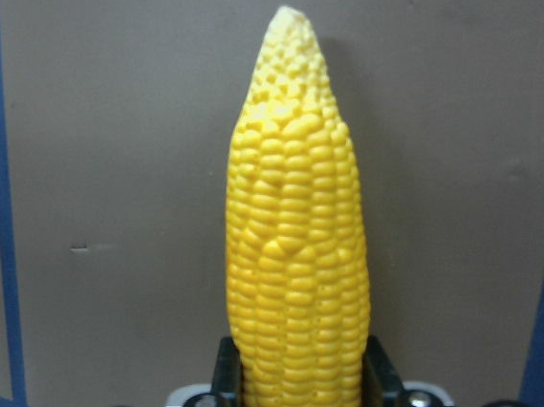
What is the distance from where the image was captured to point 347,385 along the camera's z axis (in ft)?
0.43

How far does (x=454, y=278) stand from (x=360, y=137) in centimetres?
6.0

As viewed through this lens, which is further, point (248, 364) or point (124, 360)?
point (124, 360)

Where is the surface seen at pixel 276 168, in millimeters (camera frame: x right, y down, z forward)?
(1, -9, 120)

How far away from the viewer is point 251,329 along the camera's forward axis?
130mm

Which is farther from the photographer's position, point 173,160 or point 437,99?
point 173,160

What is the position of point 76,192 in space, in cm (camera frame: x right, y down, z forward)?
(-8.9, -0.5, 19.9)

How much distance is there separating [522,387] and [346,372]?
2.89 inches

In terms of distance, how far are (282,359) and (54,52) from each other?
0.16m

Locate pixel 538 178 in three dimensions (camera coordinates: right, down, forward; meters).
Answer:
(0.086, -0.008, 0.143)

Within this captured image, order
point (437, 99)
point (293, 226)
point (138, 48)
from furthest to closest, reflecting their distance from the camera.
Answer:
point (138, 48), point (437, 99), point (293, 226)

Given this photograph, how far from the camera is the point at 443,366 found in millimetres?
164

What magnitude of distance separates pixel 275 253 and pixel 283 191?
0.058 ft

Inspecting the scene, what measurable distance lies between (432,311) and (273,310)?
6.8cm

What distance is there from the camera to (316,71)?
12.4 centimetres

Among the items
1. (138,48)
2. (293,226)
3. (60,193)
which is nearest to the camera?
(293,226)

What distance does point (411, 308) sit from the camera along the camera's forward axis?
0.16 m

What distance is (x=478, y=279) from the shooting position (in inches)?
6.08

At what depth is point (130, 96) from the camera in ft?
0.60

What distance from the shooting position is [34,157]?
203mm

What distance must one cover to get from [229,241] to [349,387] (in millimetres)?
56

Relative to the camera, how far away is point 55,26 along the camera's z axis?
0.610 ft

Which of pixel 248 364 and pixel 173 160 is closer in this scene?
pixel 248 364
